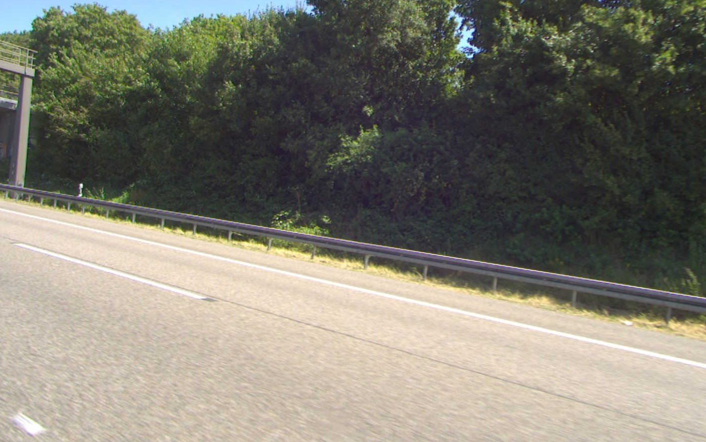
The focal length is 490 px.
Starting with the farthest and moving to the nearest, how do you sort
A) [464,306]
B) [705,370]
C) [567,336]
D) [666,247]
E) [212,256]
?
[666,247]
[212,256]
[464,306]
[567,336]
[705,370]

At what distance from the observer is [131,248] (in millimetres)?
12879

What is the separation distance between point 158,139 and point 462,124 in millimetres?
17177

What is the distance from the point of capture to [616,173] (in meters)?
15.4

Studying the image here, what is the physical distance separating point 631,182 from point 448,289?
21.9 feet

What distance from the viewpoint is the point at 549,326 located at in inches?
349

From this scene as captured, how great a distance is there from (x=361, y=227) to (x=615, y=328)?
10729 mm

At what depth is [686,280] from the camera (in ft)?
39.4

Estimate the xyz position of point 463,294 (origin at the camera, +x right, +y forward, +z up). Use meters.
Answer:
(2.76, 12.18, -1.75)

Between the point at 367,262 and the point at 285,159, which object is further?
the point at 285,159

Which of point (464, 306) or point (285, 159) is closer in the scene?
point (464, 306)

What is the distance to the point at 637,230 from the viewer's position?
14.3 meters

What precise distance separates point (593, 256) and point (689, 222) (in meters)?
3.08

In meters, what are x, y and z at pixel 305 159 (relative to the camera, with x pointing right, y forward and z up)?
(-2.13, 22.32, 2.65)

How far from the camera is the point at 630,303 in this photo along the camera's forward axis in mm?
12701

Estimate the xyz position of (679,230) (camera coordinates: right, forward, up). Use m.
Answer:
(9.96, 14.64, -0.28)

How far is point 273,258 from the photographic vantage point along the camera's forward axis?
49.4 ft

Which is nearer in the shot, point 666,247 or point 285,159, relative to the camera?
point 666,247

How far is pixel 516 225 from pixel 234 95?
44.3 ft

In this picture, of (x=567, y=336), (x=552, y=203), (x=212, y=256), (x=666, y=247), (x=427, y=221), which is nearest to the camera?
(x=567, y=336)

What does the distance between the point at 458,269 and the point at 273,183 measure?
489 inches

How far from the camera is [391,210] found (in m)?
19.6

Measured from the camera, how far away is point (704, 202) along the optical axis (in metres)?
14.2
